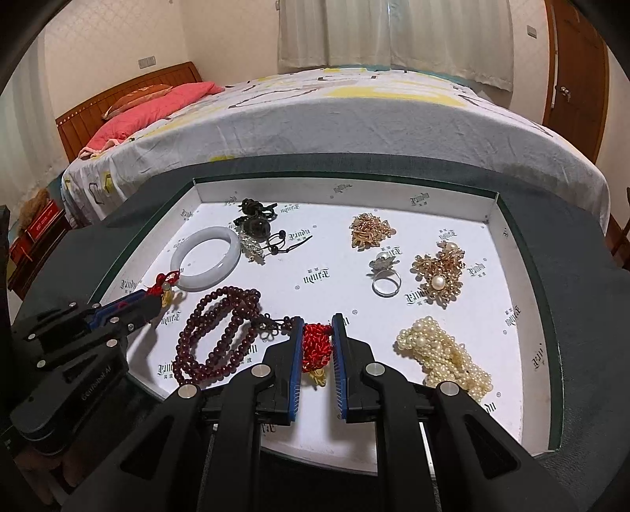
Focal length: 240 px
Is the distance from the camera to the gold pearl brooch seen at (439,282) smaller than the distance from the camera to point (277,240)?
Yes
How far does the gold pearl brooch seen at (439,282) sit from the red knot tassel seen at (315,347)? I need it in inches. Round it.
4 in
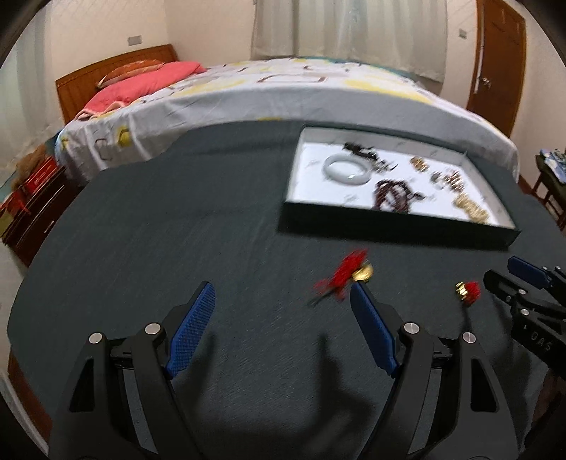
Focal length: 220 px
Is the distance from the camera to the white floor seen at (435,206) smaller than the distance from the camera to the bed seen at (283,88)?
Yes
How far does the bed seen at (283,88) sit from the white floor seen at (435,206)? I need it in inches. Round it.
18 in
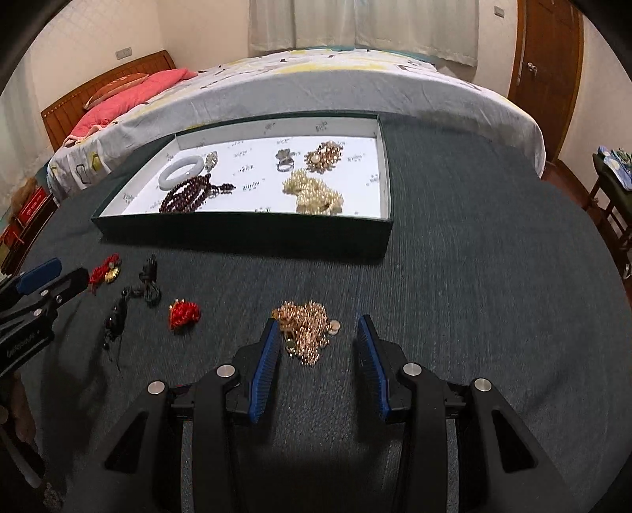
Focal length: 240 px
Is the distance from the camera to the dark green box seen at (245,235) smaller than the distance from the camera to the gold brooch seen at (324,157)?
Yes
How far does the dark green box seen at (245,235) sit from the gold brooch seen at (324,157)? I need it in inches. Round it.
5 in
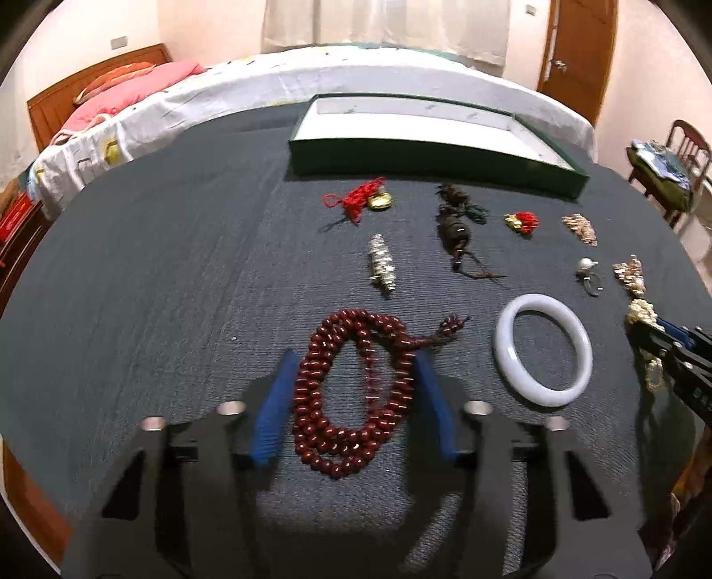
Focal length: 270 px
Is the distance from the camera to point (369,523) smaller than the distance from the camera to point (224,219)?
Yes
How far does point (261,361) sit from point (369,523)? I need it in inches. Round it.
4 in
